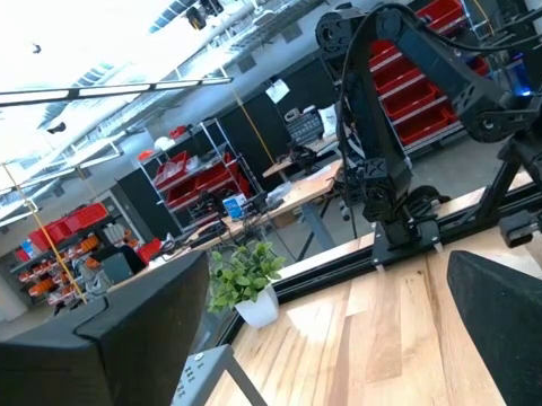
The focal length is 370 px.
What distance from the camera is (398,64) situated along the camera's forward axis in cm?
397.4

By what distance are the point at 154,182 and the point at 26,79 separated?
5.935 feet

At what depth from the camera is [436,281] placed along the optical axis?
52.8cm

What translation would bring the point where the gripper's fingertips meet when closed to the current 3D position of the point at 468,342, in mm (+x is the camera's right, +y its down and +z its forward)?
(203, 136, 282)

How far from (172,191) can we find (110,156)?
92.2 centimetres

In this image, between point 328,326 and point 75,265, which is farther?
point 75,265

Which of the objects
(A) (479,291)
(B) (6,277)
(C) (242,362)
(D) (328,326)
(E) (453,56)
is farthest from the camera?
(B) (6,277)

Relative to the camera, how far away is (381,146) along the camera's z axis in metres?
0.578

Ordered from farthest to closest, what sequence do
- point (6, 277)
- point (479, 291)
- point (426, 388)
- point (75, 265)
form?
point (6, 277), point (75, 265), point (426, 388), point (479, 291)

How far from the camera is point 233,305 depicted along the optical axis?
26.04 inches

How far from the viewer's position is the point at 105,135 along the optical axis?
16.295ft

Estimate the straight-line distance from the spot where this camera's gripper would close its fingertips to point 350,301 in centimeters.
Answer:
53.7

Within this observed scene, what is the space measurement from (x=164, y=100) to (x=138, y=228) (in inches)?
68.34

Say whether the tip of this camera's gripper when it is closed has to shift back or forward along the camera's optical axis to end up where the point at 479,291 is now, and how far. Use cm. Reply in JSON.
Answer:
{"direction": "back", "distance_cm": 2.1}

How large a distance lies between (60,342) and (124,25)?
456.8cm

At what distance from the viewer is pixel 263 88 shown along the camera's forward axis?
15.718 ft

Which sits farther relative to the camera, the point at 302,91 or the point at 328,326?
the point at 302,91

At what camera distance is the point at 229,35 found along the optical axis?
4.724 metres

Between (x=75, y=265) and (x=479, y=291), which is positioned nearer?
(x=479, y=291)

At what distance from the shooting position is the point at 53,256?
3066mm

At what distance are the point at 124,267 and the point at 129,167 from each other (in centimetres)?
267.6

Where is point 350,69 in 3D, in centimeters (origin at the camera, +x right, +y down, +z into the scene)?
(12.2, -20.4, 55.0)

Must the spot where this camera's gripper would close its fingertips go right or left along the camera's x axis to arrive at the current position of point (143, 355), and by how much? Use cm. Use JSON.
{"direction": "left", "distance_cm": 4.3}

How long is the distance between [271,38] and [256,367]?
15.531 ft

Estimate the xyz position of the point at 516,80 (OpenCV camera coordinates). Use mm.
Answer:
(2410, -1204, 3401)

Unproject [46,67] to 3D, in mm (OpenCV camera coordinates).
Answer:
(-2206, -1345, 3766)

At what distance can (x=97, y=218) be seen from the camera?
301.3cm
